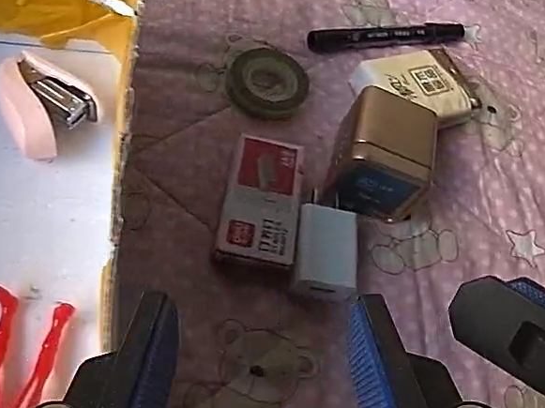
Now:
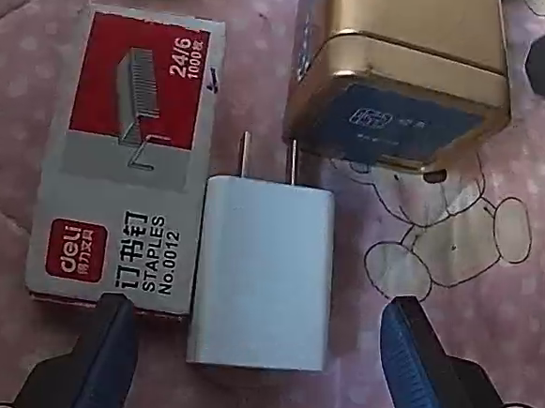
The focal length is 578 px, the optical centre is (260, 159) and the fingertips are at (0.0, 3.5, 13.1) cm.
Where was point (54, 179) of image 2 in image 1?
[230, 204]
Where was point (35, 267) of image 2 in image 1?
[222, 240]
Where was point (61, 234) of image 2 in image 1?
[234, 226]
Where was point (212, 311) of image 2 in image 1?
[304, 261]
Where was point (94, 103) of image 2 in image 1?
[248, 175]
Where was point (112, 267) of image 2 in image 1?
[257, 241]
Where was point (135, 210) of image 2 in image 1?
[267, 218]
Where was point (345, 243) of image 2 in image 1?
[362, 241]
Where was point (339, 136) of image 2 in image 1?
[357, 191]
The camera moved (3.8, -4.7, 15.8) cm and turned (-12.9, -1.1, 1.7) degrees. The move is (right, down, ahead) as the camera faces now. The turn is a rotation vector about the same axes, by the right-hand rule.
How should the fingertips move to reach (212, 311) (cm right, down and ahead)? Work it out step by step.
Match in image 1: (304, 261)
Lens distortion: small
Without the rotation = (304, 261) rotated by (12.9, 1.1, -1.7) degrees = (316, 128)
Shift in y = 128 - 311 = -183 px
Pixels from centre = 128 - 159 = -31 px
Depth = (focal length · move down - pixels from centre · move ahead) / shift = (578 · (-4.7) - (-31) · 15.8) / (-183) = (-2716.6 - (-489.8)) / (-183) = -2226.8 / (-183) = 12.2 cm
Right of the camera = (x - centre x) · depth / focal length = (212 - 260) · 12.2 / 578 = -1.0 cm
Down from the camera = (y - centre y) · depth / focal length = (311 - 159) · 12.2 / 578 = 3.2 cm
From the fingertips = (right, down, depth) - fingertips = (-1.0, 3.2, 12.2) - (0.0, 3.5, 13.1) = (-1.0, -0.3, -0.9) cm
Between the fingers? yes
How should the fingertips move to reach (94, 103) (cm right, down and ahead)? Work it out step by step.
Match in image 1: (248, 175)
Lens distortion: small
Without the rotation = (248, 175) rotated by (12.9, 1.1, -1.7) degrees = (258, 44)
Shift in x = 258 - 94 = 164 px
Pixels from centre = 258 - 260 = -2 px
Depth = (focal length · move right - pixels from centre · move ahead) / shift = (578 · 3.8 - (-2) · 15.8) / 164 = (2196.4 - (-31.6)) / 164 = 2228 / 164 = 13.6 cm
Right of the camera = (x - centre x) · depth / focal length = (94 - 260) · 13.6 / 578 = -3.9 cm
Down from the camera = (y - centre y) · depth / focal length = (103 - 159) · 13.6 / 578 = -1.3 cm
From the fingertips = (right, down, depth) - fingertips = (-3.9, -1.3, 13.6) - (0.0, 3.5, 13.1) = (-3.9, -4.8, 0.5) cm
Between the fingers? no
